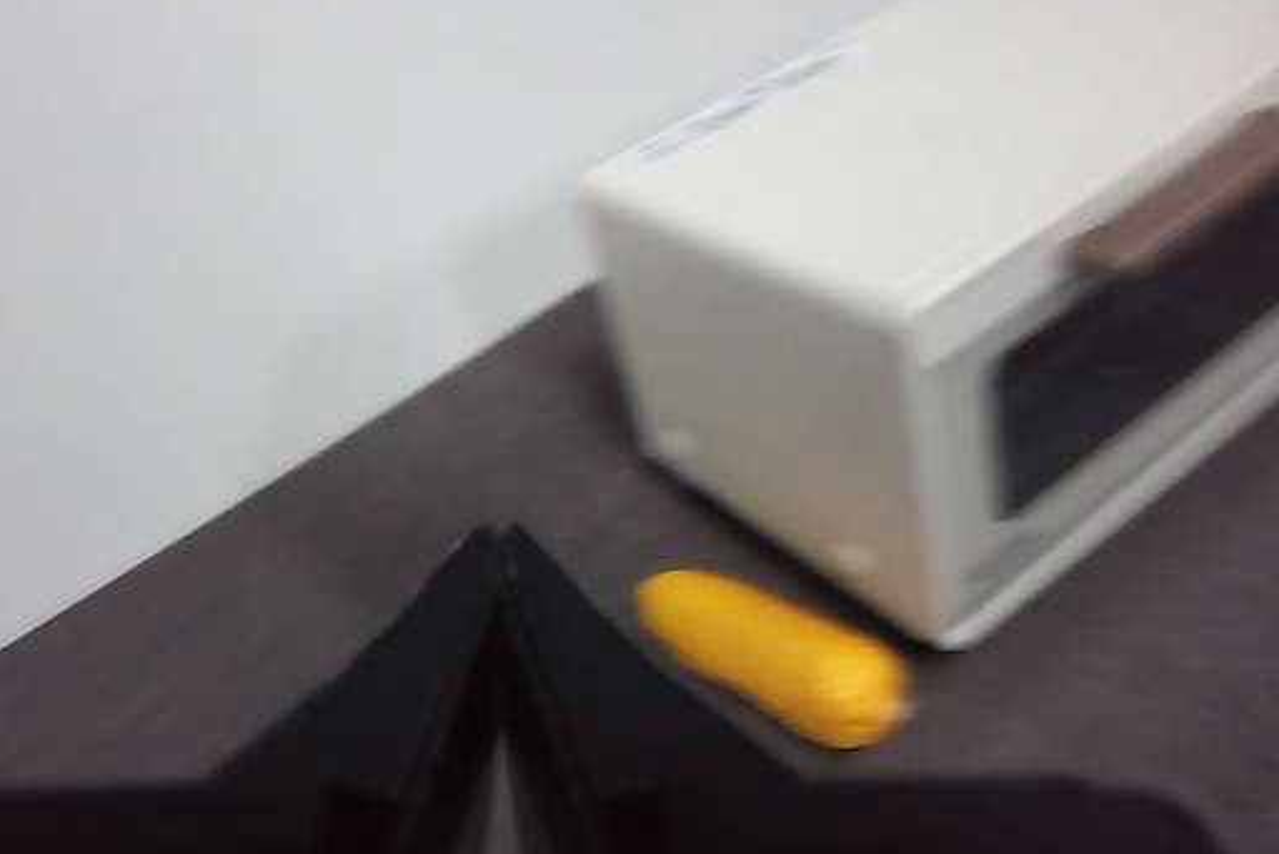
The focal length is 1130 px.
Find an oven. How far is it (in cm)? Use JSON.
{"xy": [929, 286], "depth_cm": 42.3}
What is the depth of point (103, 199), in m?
0.64
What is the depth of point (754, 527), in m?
0.61
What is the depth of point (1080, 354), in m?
0.59
